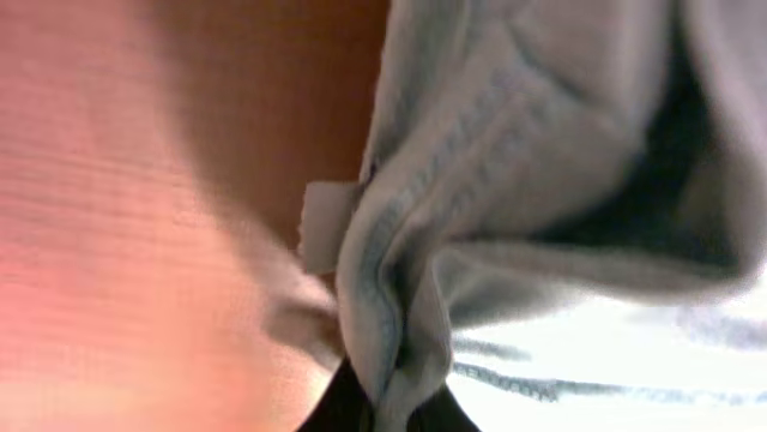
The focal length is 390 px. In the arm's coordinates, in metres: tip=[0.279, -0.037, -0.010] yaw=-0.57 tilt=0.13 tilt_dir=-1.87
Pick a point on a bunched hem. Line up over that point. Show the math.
Bunched hem: pixel (396, 313)
Spot straight below the gripper: (381, 337)
Error right in the image ≈ 0.004 m
Error up in the image ≈ 0.011 m
Image right, in the arm's axes = (cos(yaw), sin(yaw)) = (cos(-0.57), sin(-0.57)) = (0.842, -0.540)
Image up, in the arm's axes = (-sin(yaw), cos(yaw)) = (0.540, 0.842)
Move = error right × image right + error up × image up = 0.004 × (0.842, -0.540) + 0.011 × (0.540, 0.842) = (0.009, 0.007) m
Target = tip + move = (0.279, -0.037) + (0.009, 0.007) = (0.288, -0.030) m
Distance to move = √(0.009² + 0.007²) = 0.011 m
Already lined up (within 0.02 m)? 0.011 < 0.02, so yes
